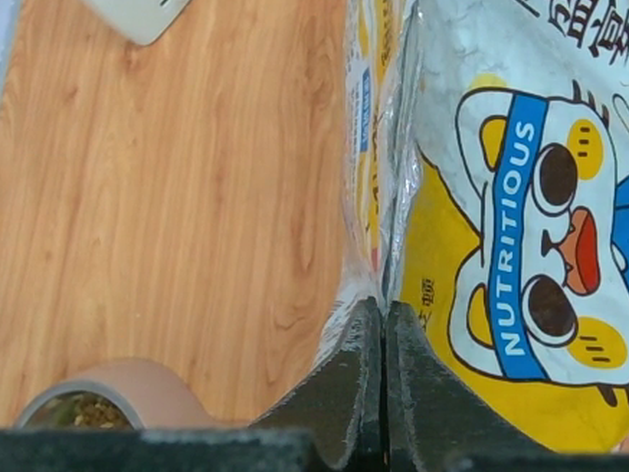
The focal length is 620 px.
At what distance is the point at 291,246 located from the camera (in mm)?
471

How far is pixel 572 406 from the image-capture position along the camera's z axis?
188 mm

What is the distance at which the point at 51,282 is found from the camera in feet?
1.847

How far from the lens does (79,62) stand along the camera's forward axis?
0.606 metres

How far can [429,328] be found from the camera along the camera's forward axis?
0.588 feet

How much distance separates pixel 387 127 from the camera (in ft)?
0.496

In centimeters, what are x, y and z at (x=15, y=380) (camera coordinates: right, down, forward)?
(-25.1, 12.2, 55.7)

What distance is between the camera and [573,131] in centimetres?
22.3

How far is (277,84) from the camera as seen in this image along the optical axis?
0.506 m

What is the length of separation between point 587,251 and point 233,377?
307 mm

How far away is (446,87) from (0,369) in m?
0.512

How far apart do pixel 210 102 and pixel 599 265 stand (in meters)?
0.378

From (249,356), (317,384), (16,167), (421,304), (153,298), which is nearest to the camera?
(317,384)

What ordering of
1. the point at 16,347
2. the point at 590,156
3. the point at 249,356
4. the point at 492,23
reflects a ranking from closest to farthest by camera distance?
the point at 492,23
the point at 590,156
the point at 249,356
the point at 16,347

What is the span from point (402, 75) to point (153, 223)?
1.329 ft

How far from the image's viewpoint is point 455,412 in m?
0.081

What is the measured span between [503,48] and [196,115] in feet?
1.207

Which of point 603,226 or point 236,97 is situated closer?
point 603,226

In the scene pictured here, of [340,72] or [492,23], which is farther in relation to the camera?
[340,72]

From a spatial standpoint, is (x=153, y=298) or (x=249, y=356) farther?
(x=153, y=298)

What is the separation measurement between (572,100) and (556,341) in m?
0.090

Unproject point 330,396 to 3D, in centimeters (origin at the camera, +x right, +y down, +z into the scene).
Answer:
(0.2, 2.3, 8.9)

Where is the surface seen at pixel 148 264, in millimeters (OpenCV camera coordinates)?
(-132, 23, 523)
